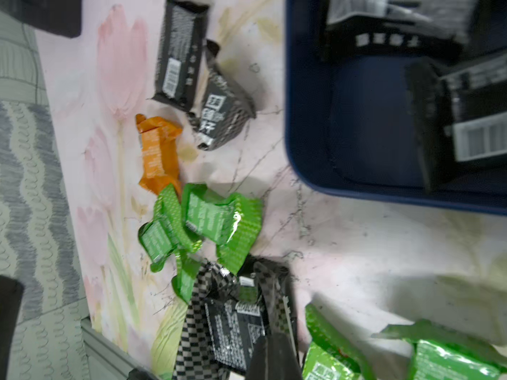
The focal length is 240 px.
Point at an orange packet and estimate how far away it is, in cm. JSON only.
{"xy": [159, 133], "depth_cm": 22.1}
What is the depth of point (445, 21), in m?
0.098
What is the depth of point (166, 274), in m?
0.281
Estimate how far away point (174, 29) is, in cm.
19.1
